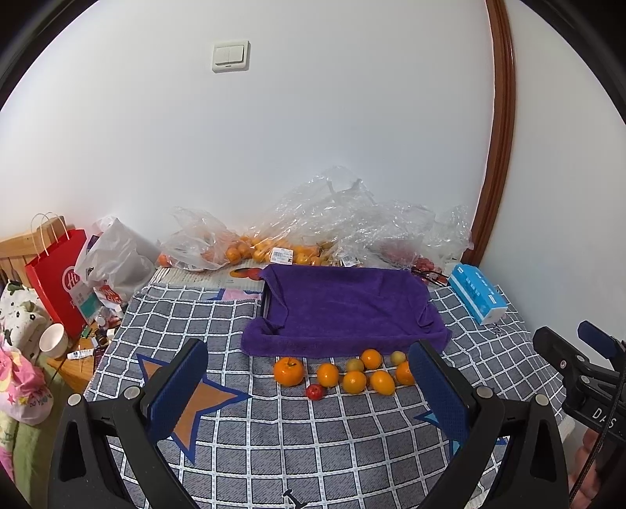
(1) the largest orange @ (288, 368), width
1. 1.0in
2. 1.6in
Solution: 2
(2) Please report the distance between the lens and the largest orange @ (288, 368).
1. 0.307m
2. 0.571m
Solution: 1
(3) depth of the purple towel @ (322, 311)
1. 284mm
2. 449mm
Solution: 2
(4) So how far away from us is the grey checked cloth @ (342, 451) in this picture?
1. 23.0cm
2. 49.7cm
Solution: 1
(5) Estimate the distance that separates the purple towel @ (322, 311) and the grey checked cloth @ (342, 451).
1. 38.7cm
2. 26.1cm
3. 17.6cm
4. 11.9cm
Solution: 2
